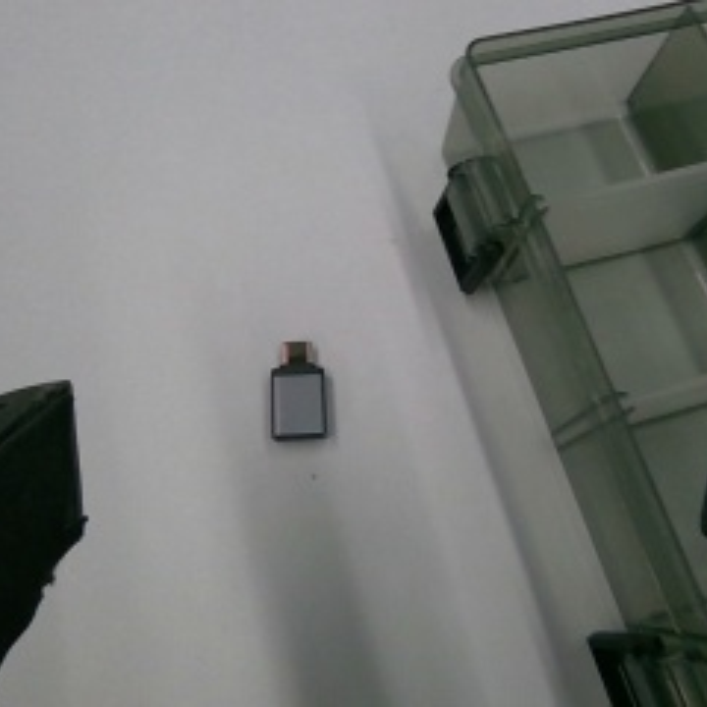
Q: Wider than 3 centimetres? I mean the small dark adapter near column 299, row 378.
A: no
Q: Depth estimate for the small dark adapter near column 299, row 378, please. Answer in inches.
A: roughly 6.7 inches
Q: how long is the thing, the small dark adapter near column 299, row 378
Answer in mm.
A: roughly 26 millimetres
